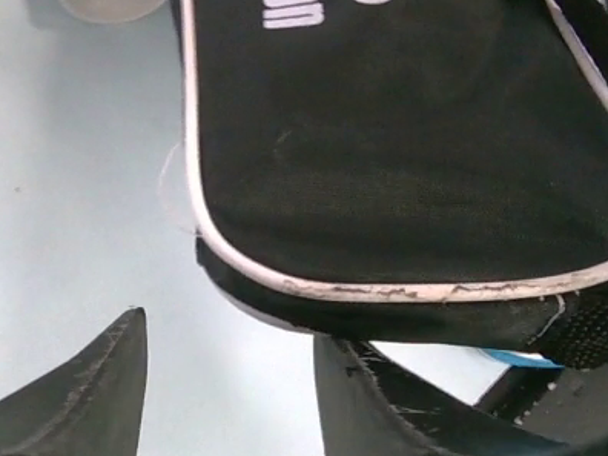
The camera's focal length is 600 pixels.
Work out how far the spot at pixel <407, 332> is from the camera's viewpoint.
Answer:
12.1 cm
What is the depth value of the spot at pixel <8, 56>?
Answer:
31.7 cm
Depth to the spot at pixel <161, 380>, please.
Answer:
28.1 cm
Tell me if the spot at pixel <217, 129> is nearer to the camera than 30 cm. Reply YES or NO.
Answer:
YES
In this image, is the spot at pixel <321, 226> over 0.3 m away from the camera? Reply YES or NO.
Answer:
NO
